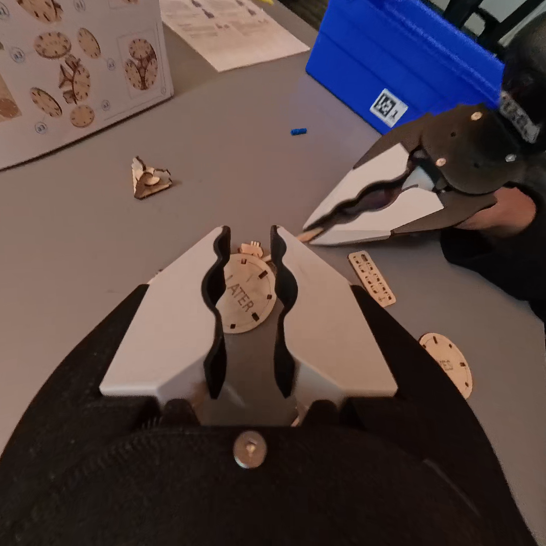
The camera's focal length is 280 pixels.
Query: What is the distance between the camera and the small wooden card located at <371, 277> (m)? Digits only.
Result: 0.259
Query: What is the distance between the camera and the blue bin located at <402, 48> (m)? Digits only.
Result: 0.322
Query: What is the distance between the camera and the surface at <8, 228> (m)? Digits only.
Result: 0.159
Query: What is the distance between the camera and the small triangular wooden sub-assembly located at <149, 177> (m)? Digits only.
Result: 0.204
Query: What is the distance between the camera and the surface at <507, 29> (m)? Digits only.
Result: 1.078
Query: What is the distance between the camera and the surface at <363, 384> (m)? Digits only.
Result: 0.068
